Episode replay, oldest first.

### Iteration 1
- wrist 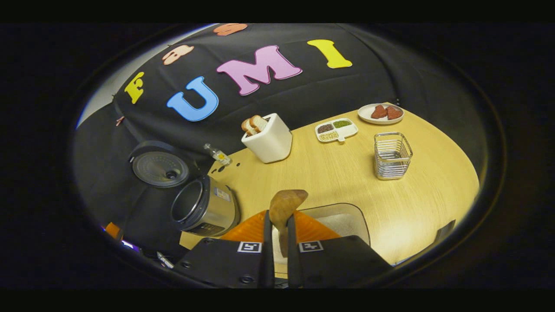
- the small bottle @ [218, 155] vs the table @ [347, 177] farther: The small bottle

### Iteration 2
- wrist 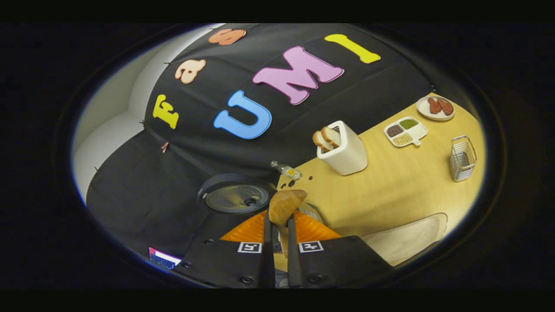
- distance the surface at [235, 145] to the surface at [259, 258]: 847 millimeters
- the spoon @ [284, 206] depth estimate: 121 millimeters
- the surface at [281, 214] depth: 120 millimeters
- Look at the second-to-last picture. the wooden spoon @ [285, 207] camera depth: 121 millimeters

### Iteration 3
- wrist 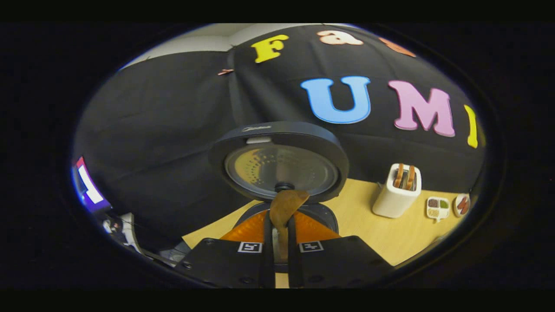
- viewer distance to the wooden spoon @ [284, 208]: 124 millimeters
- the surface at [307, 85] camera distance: 508 millimeters
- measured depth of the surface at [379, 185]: 430 millimeters

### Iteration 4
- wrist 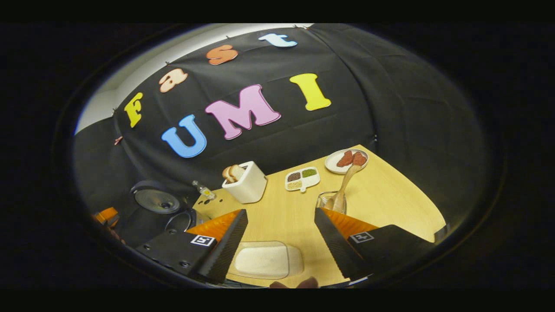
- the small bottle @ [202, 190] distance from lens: 747 millimeters
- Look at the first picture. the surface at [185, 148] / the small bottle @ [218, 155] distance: 397 millimeters

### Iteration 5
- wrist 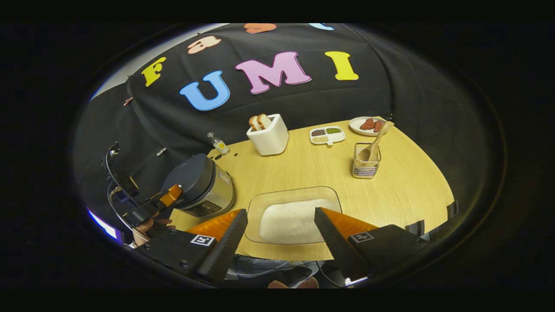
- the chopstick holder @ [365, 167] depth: 311 millimeters
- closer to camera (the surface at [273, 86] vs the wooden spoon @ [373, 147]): The wooden spoon @ [373, 147]
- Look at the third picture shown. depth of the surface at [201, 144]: 816 millimeters
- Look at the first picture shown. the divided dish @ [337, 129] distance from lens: 443 millimeters
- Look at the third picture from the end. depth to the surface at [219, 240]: 70 millimeters
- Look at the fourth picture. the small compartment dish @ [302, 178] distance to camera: 580 millimeters
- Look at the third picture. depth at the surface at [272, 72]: 539 millimeters
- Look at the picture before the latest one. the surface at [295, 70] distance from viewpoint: 484 millimeters
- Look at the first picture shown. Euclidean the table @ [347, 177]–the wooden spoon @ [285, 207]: 249 millimeters
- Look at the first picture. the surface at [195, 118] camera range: 639 millimeters
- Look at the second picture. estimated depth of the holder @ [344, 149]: 371 millimeters
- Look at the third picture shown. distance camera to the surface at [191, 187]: 808 millimeters
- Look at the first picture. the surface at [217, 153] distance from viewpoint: 691 millimeters
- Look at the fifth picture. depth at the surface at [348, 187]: 352 millimeters
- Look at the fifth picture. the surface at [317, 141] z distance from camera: 570 millimeters
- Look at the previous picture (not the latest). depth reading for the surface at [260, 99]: 587 millimeters
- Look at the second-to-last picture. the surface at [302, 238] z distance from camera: 330 millimeters
